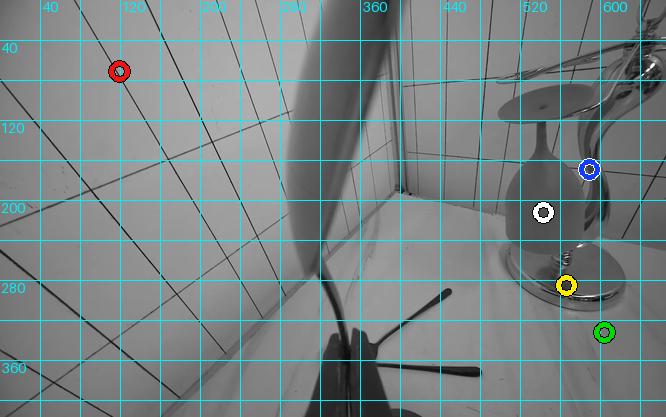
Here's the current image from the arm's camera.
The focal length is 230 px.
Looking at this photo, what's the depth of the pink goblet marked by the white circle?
Approximately 24.2 cm.
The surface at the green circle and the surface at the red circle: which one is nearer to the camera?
The surface at the red circle is in front.
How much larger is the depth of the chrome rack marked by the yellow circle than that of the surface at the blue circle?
About 5.9 cm further away.
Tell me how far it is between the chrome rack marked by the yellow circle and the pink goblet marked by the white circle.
I'd say 18.0 cm.
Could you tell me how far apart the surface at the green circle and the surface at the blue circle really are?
Roughly 20.1 cm.
